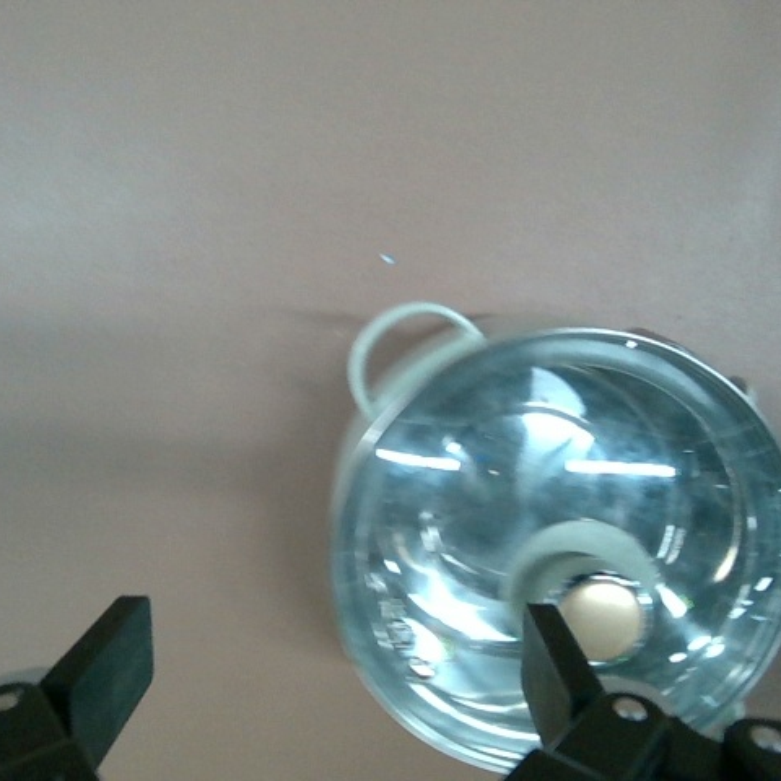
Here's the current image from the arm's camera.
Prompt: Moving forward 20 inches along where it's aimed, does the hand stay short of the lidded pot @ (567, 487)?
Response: No.

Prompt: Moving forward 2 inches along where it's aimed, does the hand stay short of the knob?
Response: Yes.

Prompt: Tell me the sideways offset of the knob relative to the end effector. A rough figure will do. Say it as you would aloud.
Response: Four inches right.

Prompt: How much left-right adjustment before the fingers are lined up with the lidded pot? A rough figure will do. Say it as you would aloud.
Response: Five inches right.

